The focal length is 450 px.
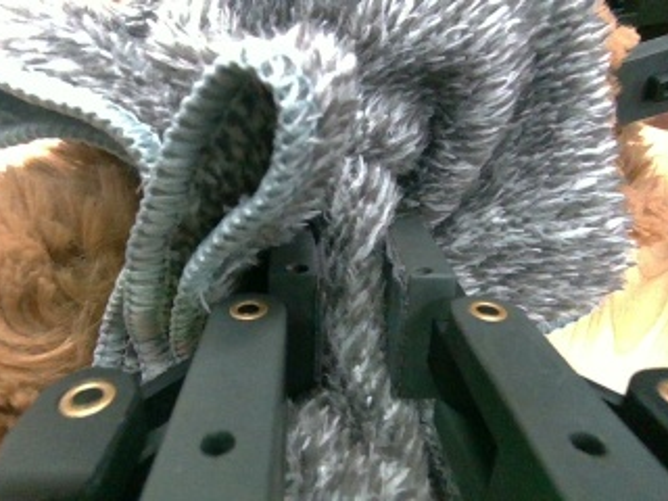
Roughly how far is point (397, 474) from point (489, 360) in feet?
0.110

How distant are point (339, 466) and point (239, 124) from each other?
0.208 feet

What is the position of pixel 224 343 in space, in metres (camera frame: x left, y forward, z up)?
(0.016, 0.065, -0.013)

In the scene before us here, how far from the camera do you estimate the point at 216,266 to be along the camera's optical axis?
81 millimetres

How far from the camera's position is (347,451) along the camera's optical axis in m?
0.084

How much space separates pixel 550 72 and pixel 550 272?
42 millimetres

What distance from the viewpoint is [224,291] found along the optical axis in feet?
0.285

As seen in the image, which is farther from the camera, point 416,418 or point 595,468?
point 416,418

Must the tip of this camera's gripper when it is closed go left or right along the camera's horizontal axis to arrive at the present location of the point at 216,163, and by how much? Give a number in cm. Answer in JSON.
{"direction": "left", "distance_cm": 2.5}

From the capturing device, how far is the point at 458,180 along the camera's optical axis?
9.7 centimetres

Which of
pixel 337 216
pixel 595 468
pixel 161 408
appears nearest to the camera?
pixel 595 468

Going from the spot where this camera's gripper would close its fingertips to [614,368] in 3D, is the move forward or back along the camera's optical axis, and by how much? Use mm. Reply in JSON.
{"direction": "forward", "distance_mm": 95}

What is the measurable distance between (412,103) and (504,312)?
1.71 inches

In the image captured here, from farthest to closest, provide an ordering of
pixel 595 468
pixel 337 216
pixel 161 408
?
pixel 337 216
pixel 161 408
pixel 595 468

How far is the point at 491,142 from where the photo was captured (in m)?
0.093

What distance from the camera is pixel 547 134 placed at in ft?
0.322

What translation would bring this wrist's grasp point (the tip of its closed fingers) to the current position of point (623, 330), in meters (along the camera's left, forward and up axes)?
(-0.133, 0.109, -0.036)

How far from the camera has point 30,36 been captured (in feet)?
0.274

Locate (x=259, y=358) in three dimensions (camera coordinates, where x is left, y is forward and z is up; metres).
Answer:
(0.010, 0.062, -0.015)

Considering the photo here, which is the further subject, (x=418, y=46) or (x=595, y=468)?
(x=418, y=46)

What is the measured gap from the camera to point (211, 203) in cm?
8.2

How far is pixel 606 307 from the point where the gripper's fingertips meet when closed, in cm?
17.6

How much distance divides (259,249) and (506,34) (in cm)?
6.0

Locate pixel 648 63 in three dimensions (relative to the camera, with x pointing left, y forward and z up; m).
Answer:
(-0.125, 0.185, 0.074)

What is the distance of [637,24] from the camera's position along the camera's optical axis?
206mm
